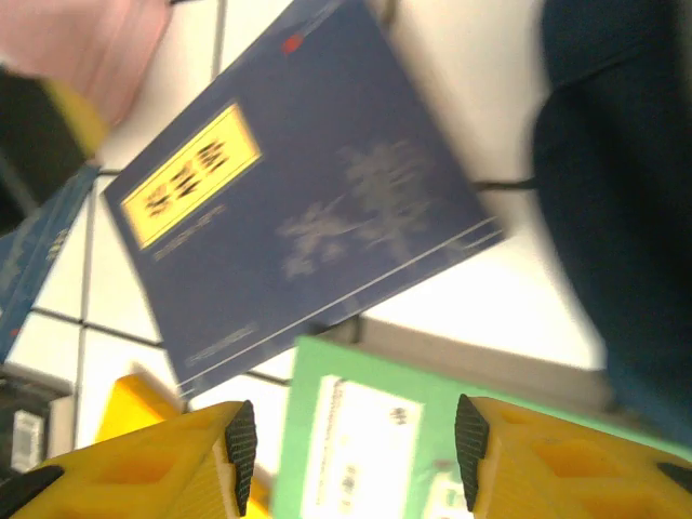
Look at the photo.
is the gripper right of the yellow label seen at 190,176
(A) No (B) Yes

(B) Yes

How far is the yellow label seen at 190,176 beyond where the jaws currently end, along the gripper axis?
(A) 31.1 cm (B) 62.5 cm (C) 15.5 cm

(C) 15.5 cm

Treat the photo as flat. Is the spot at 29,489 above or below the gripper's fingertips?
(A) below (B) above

(A) below

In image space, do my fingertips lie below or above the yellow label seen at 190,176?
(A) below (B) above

(A) below

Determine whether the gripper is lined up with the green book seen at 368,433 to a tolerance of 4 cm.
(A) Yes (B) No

(B) No

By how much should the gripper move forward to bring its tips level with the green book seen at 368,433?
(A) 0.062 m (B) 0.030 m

(A) 0.062 m

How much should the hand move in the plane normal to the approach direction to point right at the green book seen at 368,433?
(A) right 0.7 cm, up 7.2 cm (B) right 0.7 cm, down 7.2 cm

(B) right 0.7 cm, down 7.2 cm

